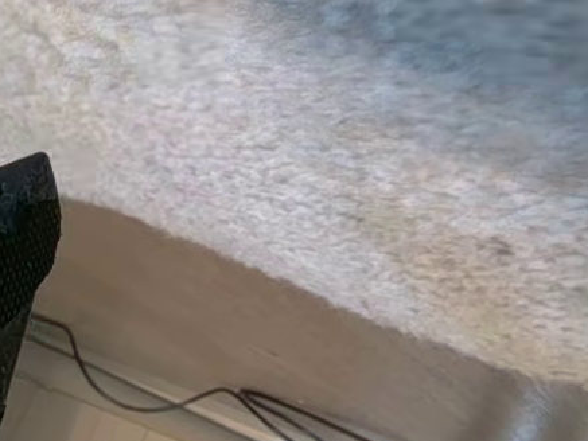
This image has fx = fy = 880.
Query: Identify whichever of the surface at (409, 96) and the surface at (573, 50) lies farther from the camera.
Result: the surface at (409, 96)
Query: Identify whichever of the surface at (224, 39) and the surface at (389, 36) lies farther from the camera.
Result: the surface at (224, 39)
Query: Identify whichever of the surface at (583, 27) and the surface at (172, 12) lies farther from the camera.
Result: the surface at (172, 12)
Query: Let me check the distance from the surface at (389, 36) to the surface at (224, 39). (Unit: inches)
Result: 1.5 inches
Query: need distance the surface at (172, 12) to the surface at (583, 27)
(Unit: inches)
Result: 3.1 inches
Query: If you measured straight from the surface at (573, 50) to the surface at (409, 96) with a ruler, what would you get, in inches?
Result: 1.5 inches
